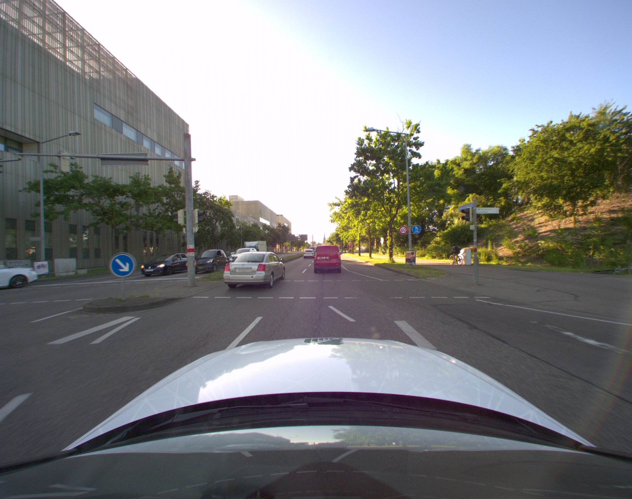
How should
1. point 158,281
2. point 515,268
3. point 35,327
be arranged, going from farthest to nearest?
point 515,268 → point 158,281 → point 35,327

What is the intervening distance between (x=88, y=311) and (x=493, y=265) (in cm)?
1975

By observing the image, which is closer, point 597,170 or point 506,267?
point 506,267

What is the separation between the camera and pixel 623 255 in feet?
40.5

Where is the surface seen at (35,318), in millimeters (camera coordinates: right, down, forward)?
(-6593, 1609, 5468)

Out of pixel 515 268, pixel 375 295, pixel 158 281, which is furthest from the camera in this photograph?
pixel 515 268

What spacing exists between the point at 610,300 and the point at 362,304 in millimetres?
7093

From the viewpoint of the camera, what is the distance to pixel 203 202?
3859 cm

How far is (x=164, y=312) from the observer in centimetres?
585

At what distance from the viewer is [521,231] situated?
2015 cm

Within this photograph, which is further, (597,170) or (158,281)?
(597,170)

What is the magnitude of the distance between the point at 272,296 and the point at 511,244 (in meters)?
18.8

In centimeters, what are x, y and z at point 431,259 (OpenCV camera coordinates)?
(1110, 113, 2361)

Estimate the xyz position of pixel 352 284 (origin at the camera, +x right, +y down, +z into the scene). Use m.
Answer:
(1.44, 1.58, 10.43)

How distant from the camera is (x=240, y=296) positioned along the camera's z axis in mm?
7938

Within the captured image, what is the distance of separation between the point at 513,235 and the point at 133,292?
932 inches

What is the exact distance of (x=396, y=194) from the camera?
19.9 meters

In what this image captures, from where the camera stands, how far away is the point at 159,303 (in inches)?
255

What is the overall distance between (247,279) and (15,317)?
18.0 ft

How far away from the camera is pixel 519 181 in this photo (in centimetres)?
1812

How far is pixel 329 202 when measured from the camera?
31.4 m

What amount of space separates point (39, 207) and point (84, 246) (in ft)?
23.0

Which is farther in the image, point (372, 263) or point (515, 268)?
point (372, 263)
